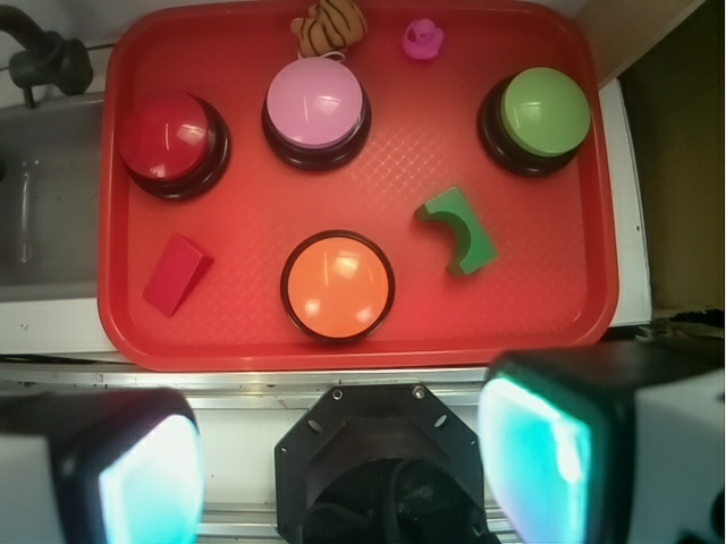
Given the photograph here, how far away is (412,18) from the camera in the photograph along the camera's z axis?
0.312 meters

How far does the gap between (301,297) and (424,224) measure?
0.118 metres

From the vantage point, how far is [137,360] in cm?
29.1

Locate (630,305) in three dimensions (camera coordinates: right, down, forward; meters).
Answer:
(0.244, 0.024, 0.305)

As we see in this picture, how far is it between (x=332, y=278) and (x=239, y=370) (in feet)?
0.350

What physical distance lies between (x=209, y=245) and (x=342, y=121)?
5.72 inches

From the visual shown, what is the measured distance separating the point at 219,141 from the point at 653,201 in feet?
1.215

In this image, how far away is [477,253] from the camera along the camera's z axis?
0.278 meters

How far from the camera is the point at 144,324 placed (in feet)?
0.995

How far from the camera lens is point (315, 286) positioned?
273 millimetres

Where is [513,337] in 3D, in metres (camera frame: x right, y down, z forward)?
(0.137, 0.049, 0.300)

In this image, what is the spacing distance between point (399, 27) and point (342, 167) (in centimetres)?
13.6

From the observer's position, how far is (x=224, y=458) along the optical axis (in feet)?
0.977

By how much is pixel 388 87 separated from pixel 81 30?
28.1 centimetres

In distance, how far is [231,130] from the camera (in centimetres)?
31.3

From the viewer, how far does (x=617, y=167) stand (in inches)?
12.33

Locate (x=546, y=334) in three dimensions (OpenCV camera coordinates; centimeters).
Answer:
(16.4, 4.7, 30.0)

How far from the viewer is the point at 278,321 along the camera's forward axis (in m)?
0.305
